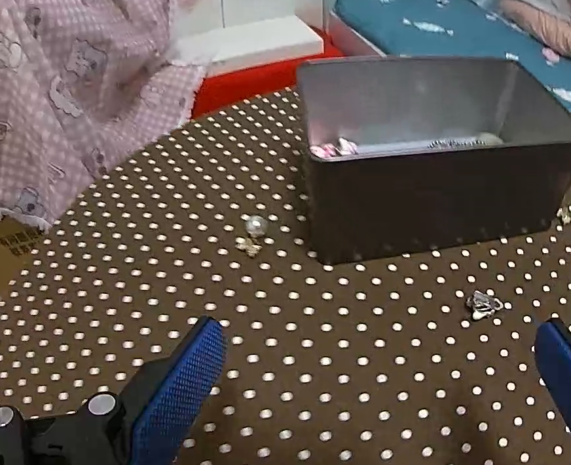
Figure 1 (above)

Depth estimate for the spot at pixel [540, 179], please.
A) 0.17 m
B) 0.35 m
A
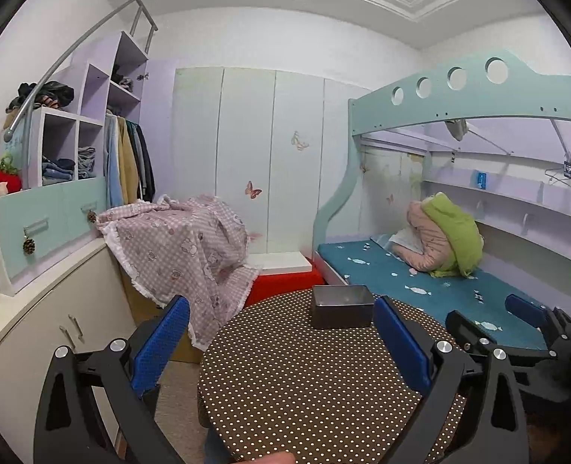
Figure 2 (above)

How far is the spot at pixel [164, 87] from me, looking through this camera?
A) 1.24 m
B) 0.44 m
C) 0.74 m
A
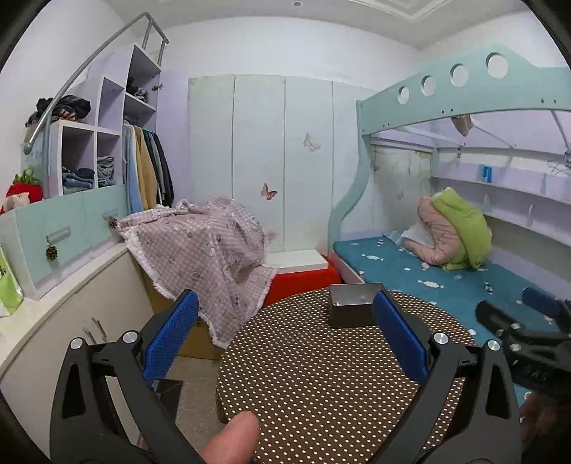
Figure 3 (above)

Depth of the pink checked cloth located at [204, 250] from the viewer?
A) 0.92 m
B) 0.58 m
A
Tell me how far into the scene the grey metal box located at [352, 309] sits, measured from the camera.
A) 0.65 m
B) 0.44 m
B
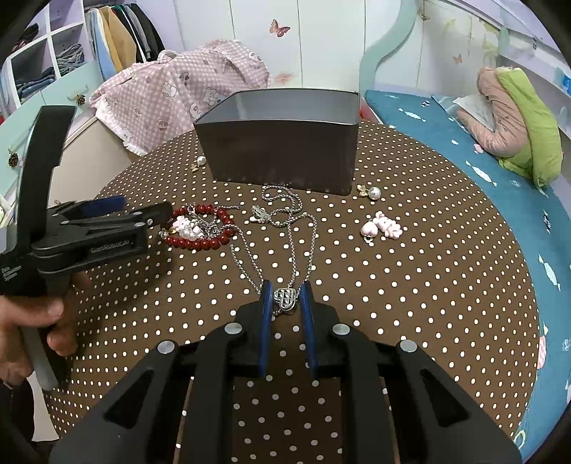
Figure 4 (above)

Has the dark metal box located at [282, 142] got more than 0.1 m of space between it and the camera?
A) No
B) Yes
B
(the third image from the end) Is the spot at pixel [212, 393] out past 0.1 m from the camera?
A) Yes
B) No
A
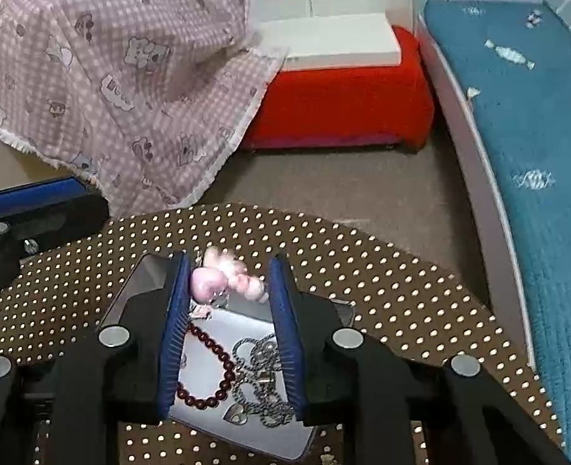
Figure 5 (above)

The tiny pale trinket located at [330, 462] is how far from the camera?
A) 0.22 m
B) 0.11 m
A
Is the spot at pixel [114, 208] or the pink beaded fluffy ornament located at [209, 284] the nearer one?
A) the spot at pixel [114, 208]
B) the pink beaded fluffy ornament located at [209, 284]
B
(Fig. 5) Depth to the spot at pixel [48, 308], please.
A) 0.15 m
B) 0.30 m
B
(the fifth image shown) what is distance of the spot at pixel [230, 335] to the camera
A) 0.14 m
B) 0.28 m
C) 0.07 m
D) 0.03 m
B
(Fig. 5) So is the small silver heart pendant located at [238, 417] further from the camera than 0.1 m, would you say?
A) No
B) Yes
B
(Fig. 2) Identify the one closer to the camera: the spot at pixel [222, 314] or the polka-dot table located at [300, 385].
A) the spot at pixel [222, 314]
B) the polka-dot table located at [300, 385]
B
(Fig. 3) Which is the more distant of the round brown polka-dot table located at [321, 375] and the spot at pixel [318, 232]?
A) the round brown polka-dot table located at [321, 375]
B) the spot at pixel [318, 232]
B
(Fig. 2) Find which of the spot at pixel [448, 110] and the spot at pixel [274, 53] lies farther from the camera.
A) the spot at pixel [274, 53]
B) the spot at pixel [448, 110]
A
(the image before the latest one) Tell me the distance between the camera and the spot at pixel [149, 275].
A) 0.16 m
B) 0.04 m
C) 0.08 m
A
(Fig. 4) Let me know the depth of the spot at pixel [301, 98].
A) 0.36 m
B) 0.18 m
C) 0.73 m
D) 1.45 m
B
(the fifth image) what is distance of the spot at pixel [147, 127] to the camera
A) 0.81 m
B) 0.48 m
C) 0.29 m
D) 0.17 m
A
